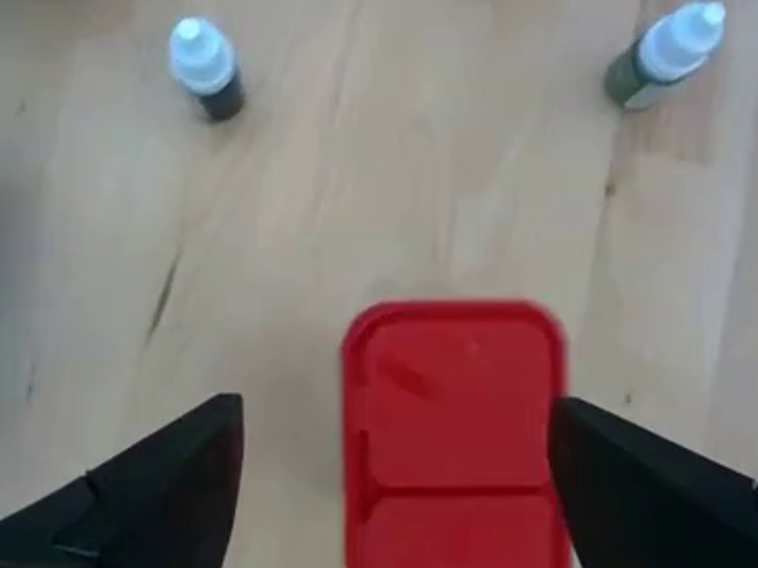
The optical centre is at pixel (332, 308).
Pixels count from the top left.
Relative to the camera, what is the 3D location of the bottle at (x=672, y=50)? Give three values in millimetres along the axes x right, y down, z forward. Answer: (97, -73, 189)
